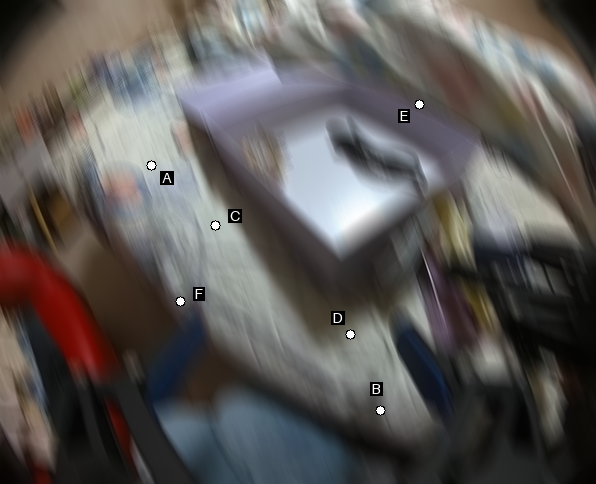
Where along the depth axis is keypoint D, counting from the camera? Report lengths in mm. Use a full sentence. From the viewpoint of this photo, keypoint D is 140 mm away.
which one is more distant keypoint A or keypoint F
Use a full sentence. In this photo, of keypoint A and keypoint F, the more distant one is keypoint A.
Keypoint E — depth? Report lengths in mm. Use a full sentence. Along the camera's viewing axis, keypoint E is 205 mm out.
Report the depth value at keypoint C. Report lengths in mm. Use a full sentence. The image puts keypoint C at a depth of 185 mm.
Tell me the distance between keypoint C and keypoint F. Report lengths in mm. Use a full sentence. The vector from keypoint C to keypoint F has a length of 69 mm.
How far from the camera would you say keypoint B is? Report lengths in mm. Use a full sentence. Looking through the camera, keypoint B is about 115 mm away.
